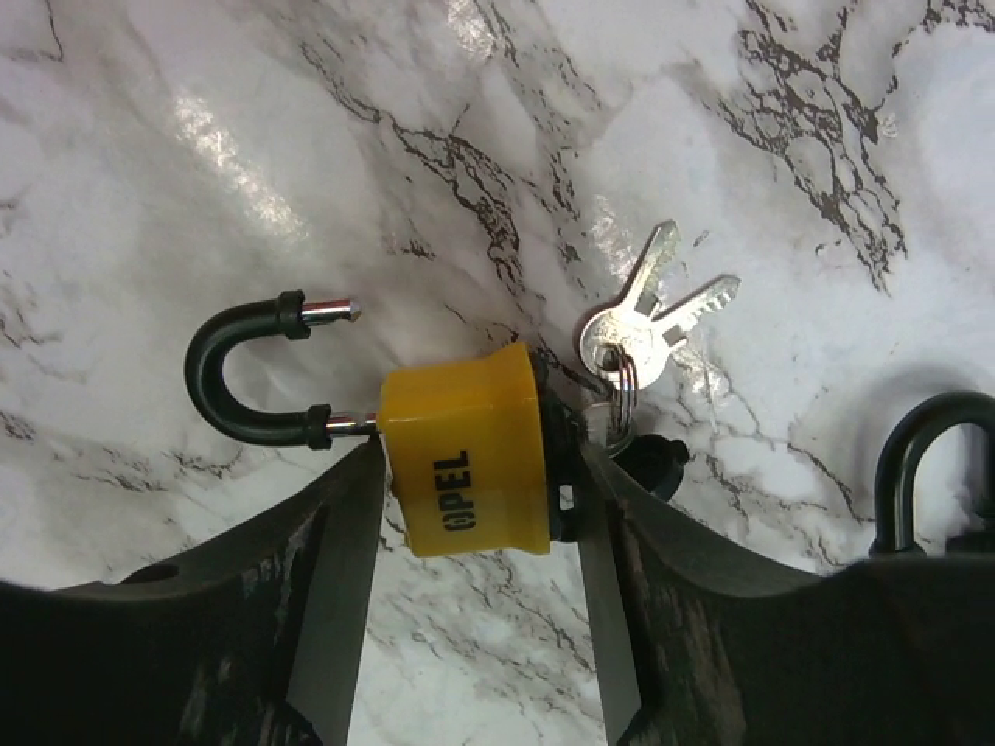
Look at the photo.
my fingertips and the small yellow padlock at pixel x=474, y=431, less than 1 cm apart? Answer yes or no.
No.
